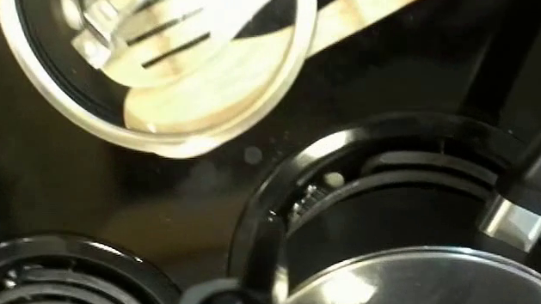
Say the depth of the point at x=378, y=3.
A) 20.9 in
B) 13.5 in
-> B
Is the point at x=38, y=271 more in the foreground than the point at x=325, y=301?
A) No
B) Yes
-> A
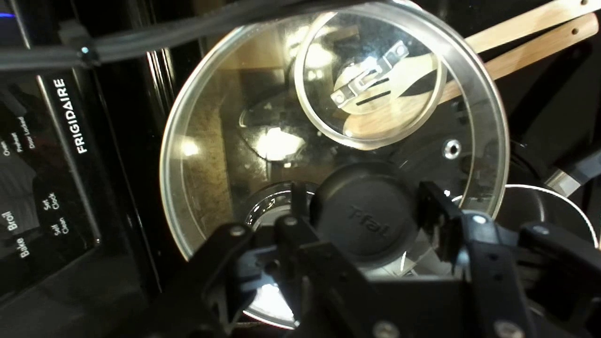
Say the depth of the point at x=134, y=82.
A) 16.2 in
B) 7.8 in
-> A
Is the point at x=296, y=269 more in the foreground than the knob at x=368, y=216?
A) No
B) Yes
-> B
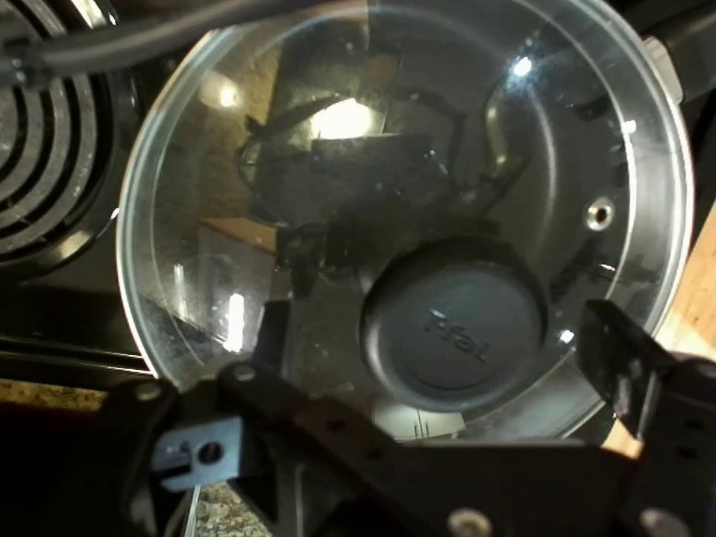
Say the depth of the point at x=97, y=251.
A) 34.7 in
B) 20.1 in
C) 59.9 in
D) 11.7 in
-> D
Is the point at x=396, y=457 more in the foreground than the point at x=50, y=116?
A) Yes
B) No
-> A
